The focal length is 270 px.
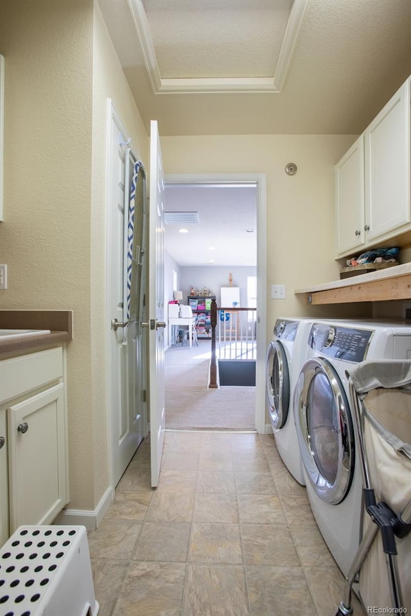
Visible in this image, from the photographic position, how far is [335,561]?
1032 mm

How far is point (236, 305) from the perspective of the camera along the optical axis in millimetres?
9305

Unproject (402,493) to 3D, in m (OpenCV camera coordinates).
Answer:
(0.45, 0.42, 0.61)

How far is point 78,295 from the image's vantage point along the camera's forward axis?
118 cm

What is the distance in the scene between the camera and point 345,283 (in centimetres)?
142

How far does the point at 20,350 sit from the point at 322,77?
2.11m

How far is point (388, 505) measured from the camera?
651mm

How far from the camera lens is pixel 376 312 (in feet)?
6.91

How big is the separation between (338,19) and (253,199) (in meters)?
2.29

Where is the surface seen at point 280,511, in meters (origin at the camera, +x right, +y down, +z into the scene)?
(0.37, 0.99, 1.31)

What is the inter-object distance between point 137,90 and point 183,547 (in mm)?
2448

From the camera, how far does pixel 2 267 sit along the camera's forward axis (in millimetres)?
1204

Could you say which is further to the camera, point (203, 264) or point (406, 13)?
point (203, 264)

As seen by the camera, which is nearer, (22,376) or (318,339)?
(22,376)

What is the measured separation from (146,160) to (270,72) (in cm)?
102

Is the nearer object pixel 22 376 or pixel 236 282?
pixel 22 376

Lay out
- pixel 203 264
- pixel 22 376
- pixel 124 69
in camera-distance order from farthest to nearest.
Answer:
1. pixel 203 264
2. pixel 124 69
3. pixel 22 376

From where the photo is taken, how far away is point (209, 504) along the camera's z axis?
136 cm

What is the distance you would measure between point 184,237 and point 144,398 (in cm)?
406

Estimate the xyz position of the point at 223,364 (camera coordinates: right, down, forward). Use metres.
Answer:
(0.29, 0.93, 4.41)

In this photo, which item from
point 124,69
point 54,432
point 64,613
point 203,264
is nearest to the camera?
point 64,613

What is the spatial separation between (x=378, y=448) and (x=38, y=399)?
1.09 m

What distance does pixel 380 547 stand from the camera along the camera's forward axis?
69cm
